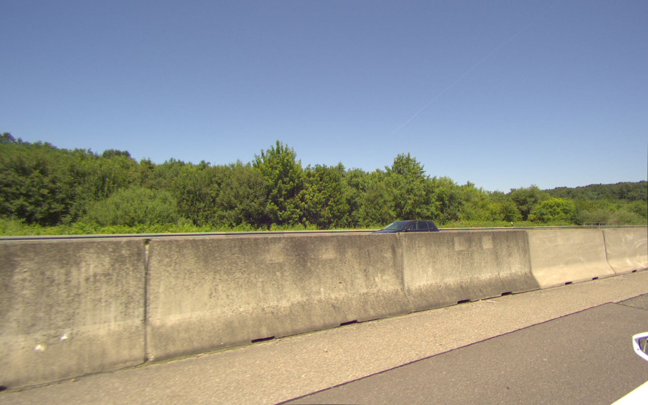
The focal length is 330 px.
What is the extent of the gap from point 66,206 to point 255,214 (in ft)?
60.6

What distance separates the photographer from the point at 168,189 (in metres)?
37.4

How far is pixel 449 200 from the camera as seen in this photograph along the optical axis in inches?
2350

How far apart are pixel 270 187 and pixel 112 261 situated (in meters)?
37.6

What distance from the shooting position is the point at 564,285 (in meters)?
6.92

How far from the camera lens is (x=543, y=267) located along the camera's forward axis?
716 centimetres

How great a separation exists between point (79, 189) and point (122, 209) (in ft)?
35.2

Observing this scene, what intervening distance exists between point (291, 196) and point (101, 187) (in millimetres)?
19861

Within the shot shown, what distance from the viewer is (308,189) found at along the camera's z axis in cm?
4162

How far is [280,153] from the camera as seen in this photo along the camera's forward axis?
4242 centimetres

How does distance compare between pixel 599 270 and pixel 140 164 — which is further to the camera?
pixel 140 164

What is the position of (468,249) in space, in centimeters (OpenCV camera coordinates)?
(257, 77, 600)

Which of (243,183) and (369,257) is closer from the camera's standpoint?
(369,257)

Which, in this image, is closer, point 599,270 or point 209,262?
point 209,262

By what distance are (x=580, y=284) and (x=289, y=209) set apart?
34.3m

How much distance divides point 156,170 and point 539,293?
70089 millimetres

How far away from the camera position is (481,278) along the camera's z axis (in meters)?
6.10

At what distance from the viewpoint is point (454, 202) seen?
5926 cm

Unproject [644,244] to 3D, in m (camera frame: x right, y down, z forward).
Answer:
(9.81, 1.17, 10.25)

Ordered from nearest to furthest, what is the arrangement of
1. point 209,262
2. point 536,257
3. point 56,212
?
1. point 209,262
2. point 536,257
3. point 56,212

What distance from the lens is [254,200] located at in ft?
130

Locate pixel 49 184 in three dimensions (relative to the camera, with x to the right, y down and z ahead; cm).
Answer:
(-2628, -185, 3158)

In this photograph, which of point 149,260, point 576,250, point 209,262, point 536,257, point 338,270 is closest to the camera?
point 149,260
